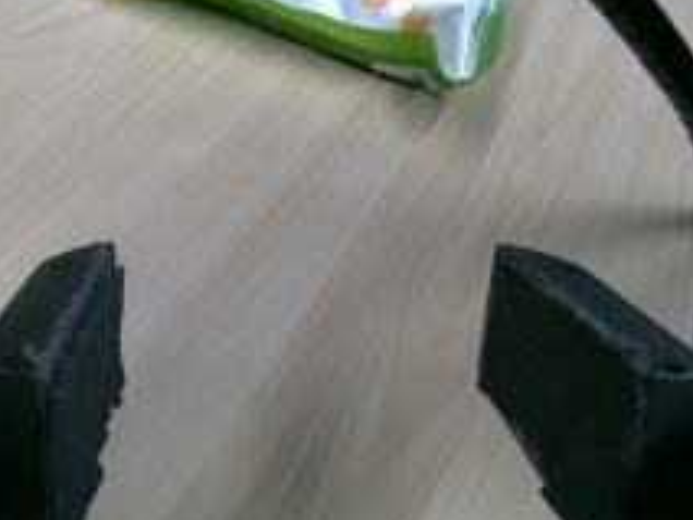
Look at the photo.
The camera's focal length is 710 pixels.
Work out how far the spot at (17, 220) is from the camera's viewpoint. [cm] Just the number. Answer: 20.0
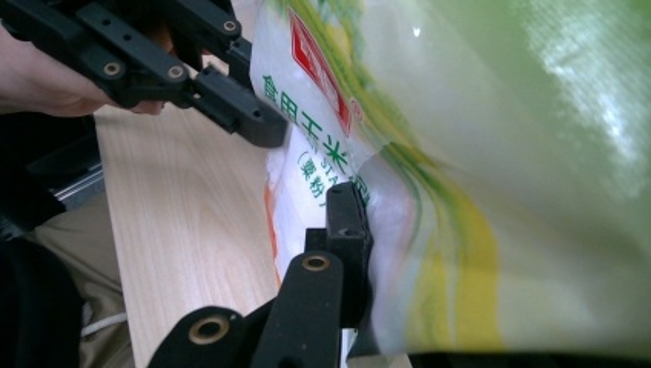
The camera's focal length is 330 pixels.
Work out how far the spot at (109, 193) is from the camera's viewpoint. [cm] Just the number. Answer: 27.3
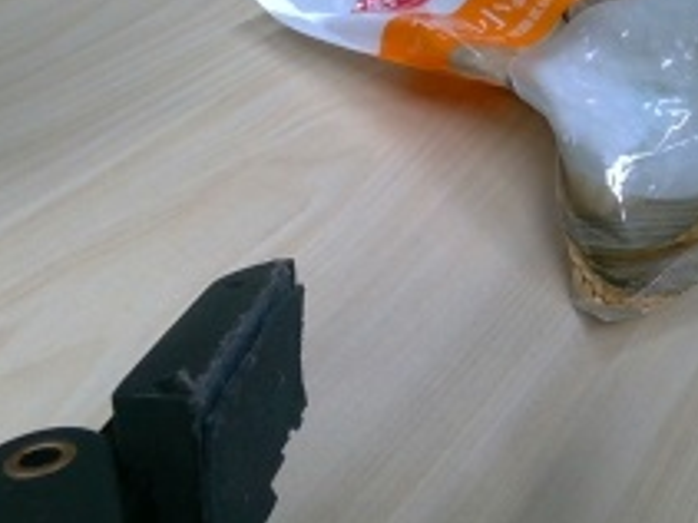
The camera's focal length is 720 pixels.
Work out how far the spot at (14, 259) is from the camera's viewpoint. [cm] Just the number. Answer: 22.3
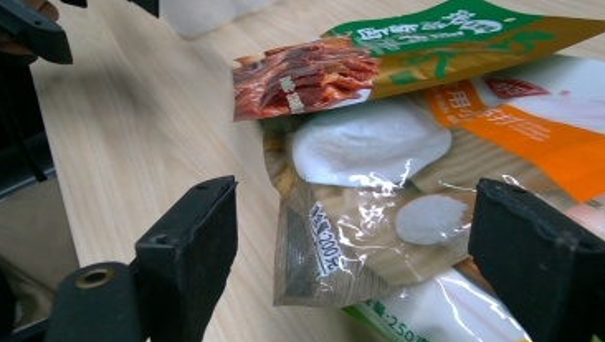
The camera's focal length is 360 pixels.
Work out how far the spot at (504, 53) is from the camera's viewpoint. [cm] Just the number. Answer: 21.3
